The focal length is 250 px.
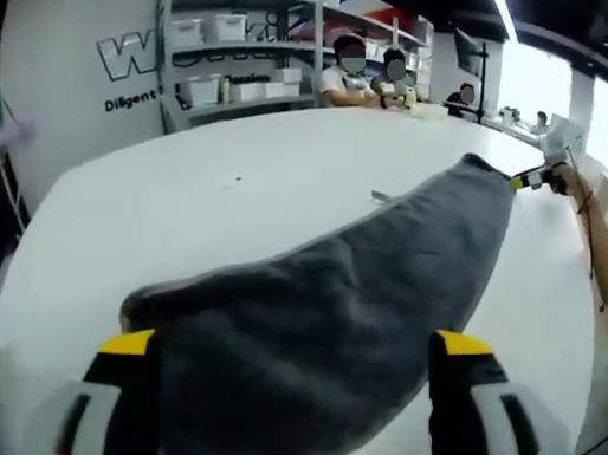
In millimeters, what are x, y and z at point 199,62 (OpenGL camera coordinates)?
(-1058, 1653, -1922)

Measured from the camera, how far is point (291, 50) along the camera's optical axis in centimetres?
241.8

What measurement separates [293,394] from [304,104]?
9.972ft

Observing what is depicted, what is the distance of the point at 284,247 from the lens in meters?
0.267

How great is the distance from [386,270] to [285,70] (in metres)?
2.439

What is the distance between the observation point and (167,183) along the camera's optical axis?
0.407 m

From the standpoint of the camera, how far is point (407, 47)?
366.8 cm

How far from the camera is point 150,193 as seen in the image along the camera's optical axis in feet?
1.233

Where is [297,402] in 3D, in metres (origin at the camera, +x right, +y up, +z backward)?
(-0.004, -0.096, -0.111)

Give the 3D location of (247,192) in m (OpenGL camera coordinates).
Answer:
(-0.086, 0.054, -0.372)

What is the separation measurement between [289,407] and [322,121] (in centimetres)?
88.4

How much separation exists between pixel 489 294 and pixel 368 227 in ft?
0.502

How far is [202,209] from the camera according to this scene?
32.9 cm

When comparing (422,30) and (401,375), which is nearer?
(401,375)

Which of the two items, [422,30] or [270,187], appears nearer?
[270,187]

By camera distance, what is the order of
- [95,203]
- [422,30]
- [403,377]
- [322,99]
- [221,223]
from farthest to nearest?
[422,30], [322,99], [95,203], [221,223], [403,377]

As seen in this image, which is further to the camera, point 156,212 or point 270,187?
point 270,187

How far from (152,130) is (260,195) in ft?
7.558

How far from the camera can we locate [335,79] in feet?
4.823

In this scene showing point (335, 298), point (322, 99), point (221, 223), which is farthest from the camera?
point (322, 99)

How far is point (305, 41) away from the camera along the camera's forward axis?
7.948ft

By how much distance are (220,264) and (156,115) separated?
2.415 metres

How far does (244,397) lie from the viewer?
0.112 m
